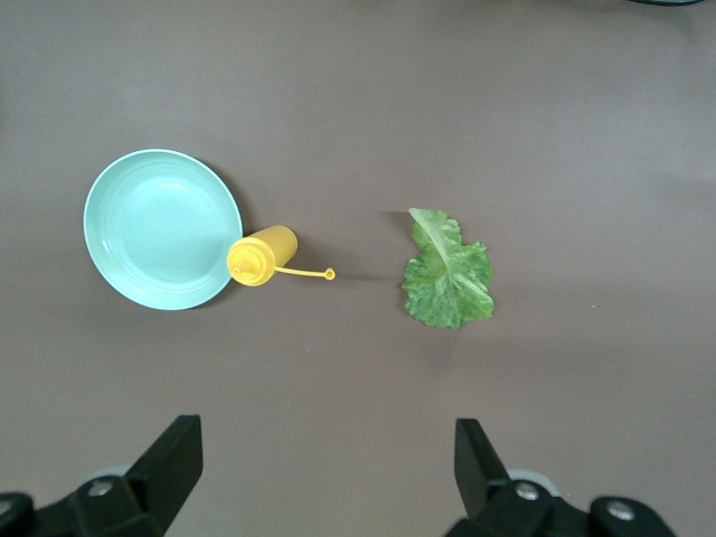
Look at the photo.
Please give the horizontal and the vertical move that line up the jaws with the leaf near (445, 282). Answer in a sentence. Adjust 120 millimeters right and 1 millimeter up.
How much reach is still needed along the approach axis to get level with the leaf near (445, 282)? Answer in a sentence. The leaf near (445, 282) is 377 millimeters ahead.
